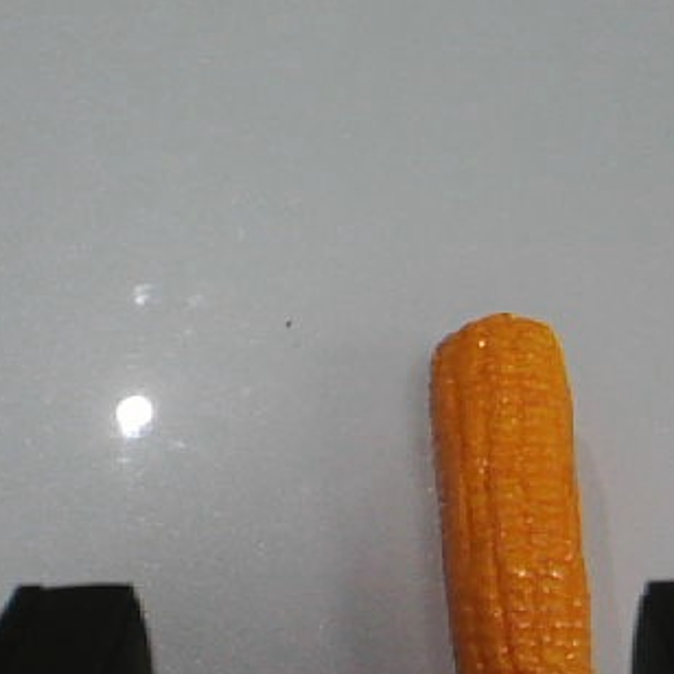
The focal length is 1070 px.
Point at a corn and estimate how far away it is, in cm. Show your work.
Location: (500, 390)
Edges: (443, 553), (578, 540)
Size in the image = √((578 − 443)² + (553 − 540)²) = 136 px
Real size ≈ 3.8 cm
Distance = focal length × real size ÷ size in the image = 1070 × 3.8 ÷ 136 = 29.9 cm
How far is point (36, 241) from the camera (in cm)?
40.9
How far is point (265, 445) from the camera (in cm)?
36.0
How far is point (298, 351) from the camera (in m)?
0.380
